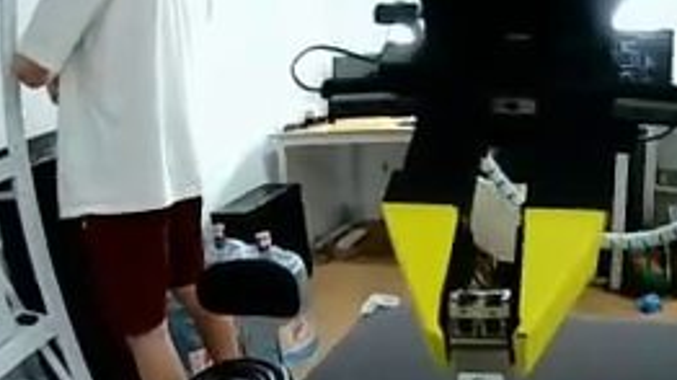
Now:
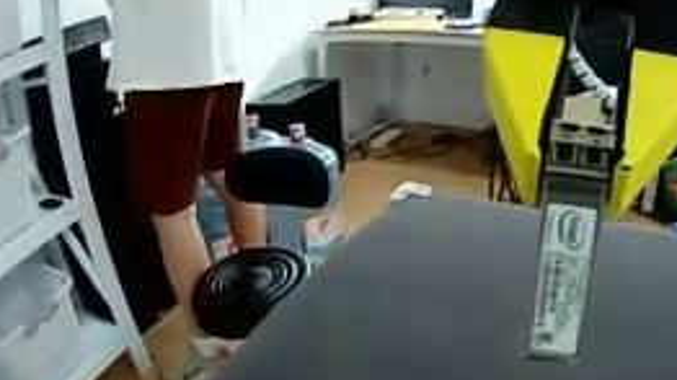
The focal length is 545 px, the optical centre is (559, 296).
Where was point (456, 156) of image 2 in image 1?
hidden
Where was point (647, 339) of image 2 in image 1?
out of view
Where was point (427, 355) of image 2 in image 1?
out of view
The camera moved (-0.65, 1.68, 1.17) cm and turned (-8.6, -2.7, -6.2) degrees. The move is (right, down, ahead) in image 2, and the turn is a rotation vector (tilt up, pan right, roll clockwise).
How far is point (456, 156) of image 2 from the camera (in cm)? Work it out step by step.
Match in image 1: hidden, so can't triangulate
Estimated depth ≈ 289.9 cm
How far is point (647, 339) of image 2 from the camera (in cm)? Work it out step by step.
Match in image 1: out of view, so can't triangulate
Estimated depth ≈ 43.0 cm
